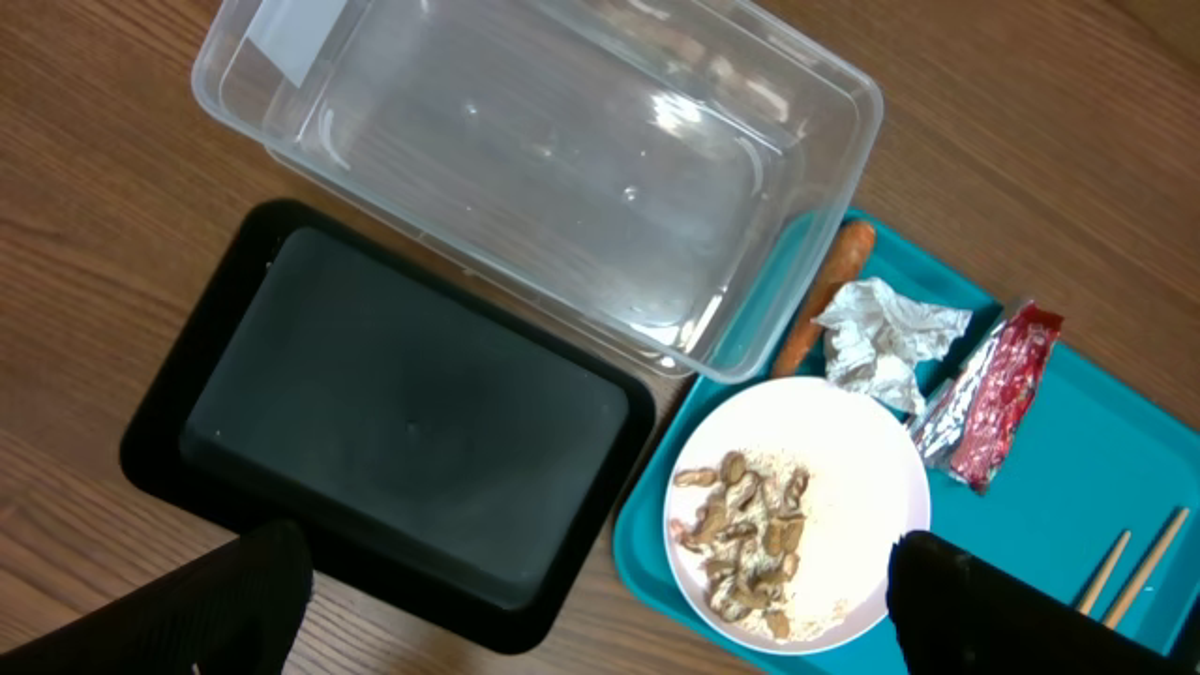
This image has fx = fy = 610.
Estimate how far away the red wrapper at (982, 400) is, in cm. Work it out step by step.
Actual size ≈ 12.1 cm
Opposite edges: (942, 466), (1039, 310)
Size in the image = √((1039 - 942)² + (466 - 310)²) = 184 px
Distance from the camera = focal length × actual size / size in the image = 610 × 12.1 / 184 = 40.1 cm
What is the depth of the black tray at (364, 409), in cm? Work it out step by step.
Actual size ≈ 28.5 cm
Opposite edges: (186, 328), (592, 539)
Size in the image = √((592 - 186)² + (539 - 328)²) = 458 px
Distance from the camera = focal length × actual size / size in the image = 610 × 28.5 / 458 = 38.0 cm
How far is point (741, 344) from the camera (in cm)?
38.4
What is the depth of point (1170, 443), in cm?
45.8
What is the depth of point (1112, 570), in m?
0.455
